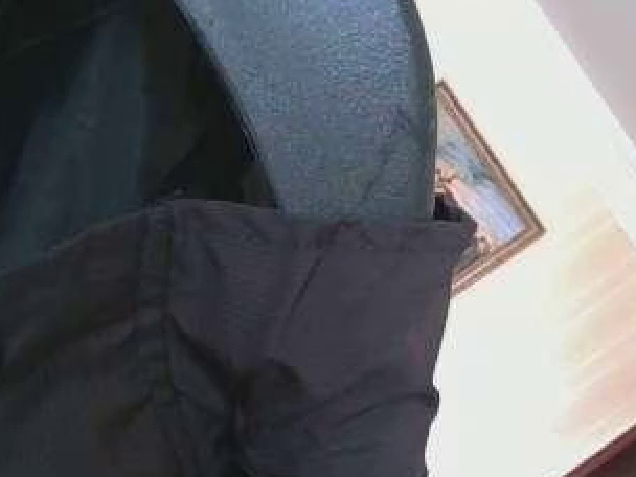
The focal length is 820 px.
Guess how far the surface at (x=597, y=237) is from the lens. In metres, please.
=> 3.696 m
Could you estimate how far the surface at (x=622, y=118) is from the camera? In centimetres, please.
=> 360.6 cm
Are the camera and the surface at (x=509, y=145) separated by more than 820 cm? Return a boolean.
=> False
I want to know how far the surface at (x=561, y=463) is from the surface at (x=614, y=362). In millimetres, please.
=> 515 mm
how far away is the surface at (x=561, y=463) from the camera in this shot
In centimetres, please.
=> 364.9 cm
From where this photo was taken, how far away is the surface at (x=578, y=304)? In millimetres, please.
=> 3683 mm
